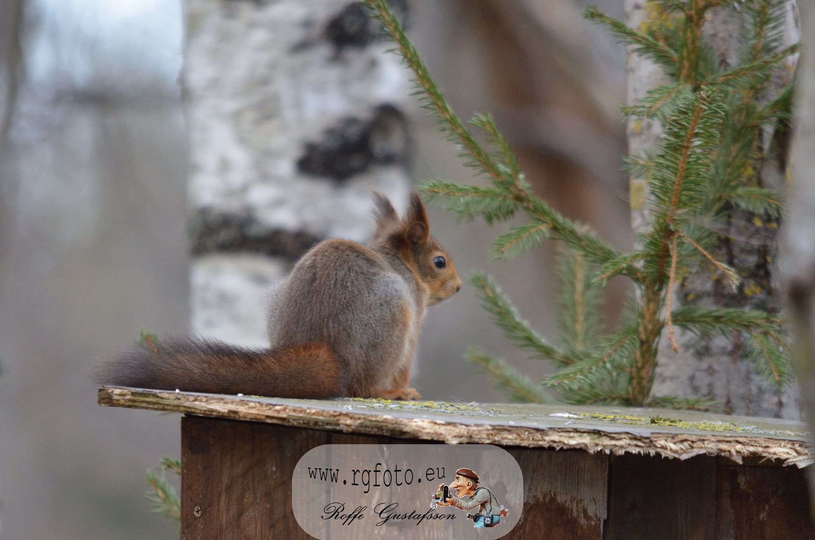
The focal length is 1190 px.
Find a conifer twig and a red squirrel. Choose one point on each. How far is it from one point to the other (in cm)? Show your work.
Conifer twig: at (670, 297), depth ≈ 84.2 cm
Red squirrel: at (320, 321), depth ≈ 91.2 cm
Difference in the image plane ≈ 25.3 cm
Depth difference = 91.2 - 84.2 = 7.0 cm
Distance = √(difference in the image plane² + depth difference²) = √(25.3² + 7.0²) = 26.3 cm
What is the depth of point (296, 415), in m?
0.712
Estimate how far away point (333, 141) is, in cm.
117.3
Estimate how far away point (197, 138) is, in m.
1.180
